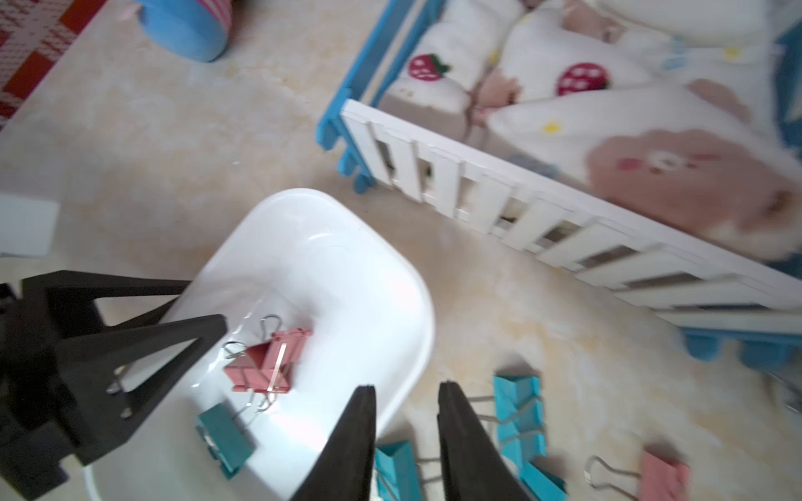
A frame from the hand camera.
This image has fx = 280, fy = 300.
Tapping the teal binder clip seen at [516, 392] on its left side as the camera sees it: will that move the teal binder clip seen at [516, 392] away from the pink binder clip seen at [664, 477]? no
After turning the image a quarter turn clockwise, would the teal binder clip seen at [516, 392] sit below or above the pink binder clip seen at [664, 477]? above
